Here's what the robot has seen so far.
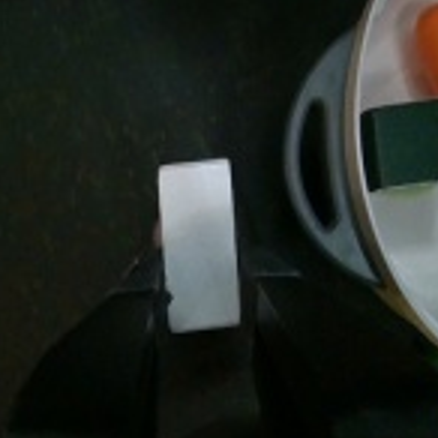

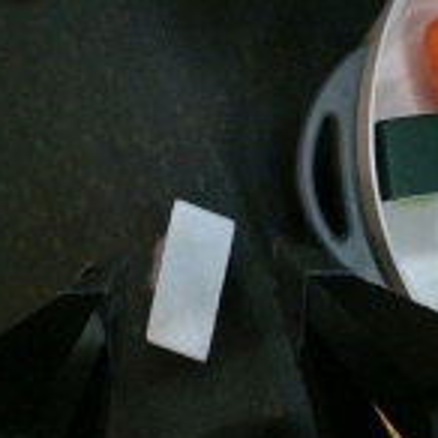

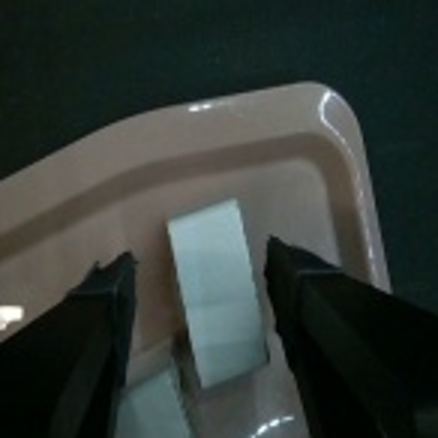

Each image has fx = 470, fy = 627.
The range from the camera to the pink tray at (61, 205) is 16.3 cm.
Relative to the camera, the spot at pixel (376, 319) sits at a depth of 9.7 cm.
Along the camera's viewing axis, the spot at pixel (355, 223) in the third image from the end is 14.6 cm out.
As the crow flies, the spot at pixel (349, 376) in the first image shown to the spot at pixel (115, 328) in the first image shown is 4.5 cm.
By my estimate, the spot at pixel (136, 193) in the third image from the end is 18.8 cm from the camera.
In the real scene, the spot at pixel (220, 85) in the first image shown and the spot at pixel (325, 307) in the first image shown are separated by 10.8 cm, point to point.
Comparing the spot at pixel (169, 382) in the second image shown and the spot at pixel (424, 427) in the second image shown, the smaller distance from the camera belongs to the spot at pixel (424, 427) in the second image shown.
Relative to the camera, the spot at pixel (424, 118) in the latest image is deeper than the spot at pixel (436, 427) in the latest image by 11.0 cm.
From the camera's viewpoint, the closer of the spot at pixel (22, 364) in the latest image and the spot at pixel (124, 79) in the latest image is the spot at pixel (22, 364) in the latest image.
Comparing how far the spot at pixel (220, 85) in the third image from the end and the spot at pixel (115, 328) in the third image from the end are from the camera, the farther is the spot at pixel (220, 85) in the third image from the end.
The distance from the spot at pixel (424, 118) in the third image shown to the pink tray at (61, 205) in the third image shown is 13.8 cm.
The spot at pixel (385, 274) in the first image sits 14.3 cm from the camera.
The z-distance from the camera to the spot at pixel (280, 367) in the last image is 17.8 cm.
